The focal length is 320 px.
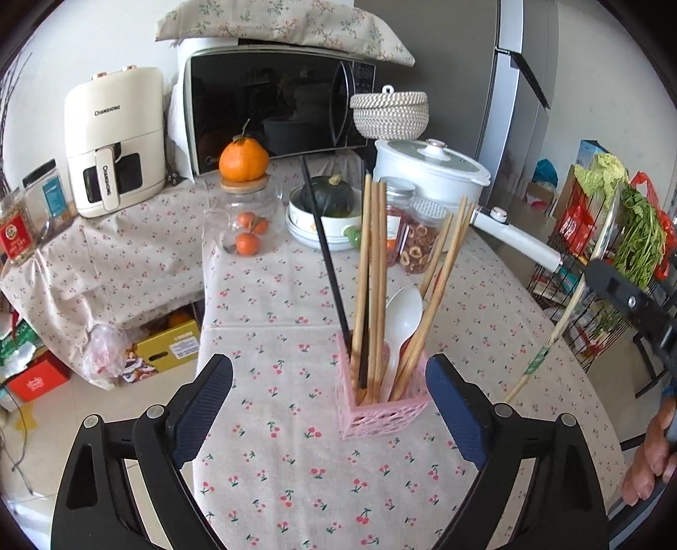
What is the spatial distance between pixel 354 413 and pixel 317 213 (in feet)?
0.46

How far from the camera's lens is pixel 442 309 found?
1.261 feet

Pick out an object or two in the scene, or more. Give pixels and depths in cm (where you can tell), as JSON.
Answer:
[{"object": "pink lattice plastic utensil holder", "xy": [381, 413]}, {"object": "wooden chopsticks", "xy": [376, 270], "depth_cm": 15.9}, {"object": "bench", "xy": [271, 296], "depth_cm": 37.5}, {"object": "white lidded pot", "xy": [431, 169], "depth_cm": 36.2}]

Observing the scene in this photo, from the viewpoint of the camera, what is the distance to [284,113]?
0.46m

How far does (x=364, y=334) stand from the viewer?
211mm

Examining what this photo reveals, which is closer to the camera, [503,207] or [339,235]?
[339,235]

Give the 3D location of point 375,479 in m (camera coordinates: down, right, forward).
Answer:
(0.192, 0.045, 0.204)

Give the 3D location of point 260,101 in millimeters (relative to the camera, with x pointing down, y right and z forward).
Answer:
(-361, -137, 403)

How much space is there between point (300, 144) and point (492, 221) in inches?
17.34

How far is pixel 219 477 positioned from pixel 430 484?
0.21 metres

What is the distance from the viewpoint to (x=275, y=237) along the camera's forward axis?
0.49 meters

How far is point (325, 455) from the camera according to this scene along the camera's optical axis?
22.2 centimetres

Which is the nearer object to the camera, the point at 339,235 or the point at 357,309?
the point at 357,309

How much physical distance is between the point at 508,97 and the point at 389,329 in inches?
26.09

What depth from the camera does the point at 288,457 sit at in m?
0.22

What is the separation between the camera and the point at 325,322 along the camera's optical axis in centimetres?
35.0

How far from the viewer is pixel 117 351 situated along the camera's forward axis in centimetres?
38.9
